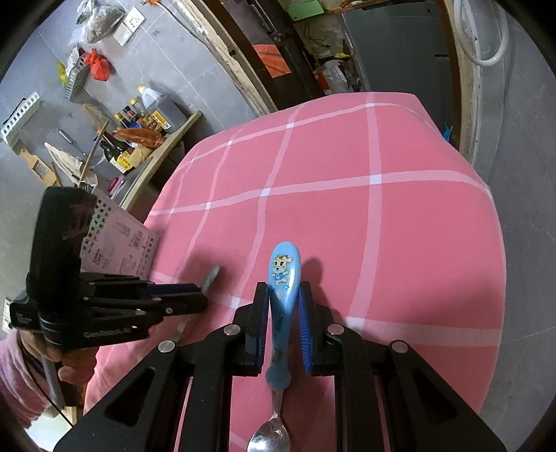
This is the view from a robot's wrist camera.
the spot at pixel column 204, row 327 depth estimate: 0.166 meters.
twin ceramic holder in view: No.
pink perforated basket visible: Yes.
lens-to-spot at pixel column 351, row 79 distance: 1.157 meters.
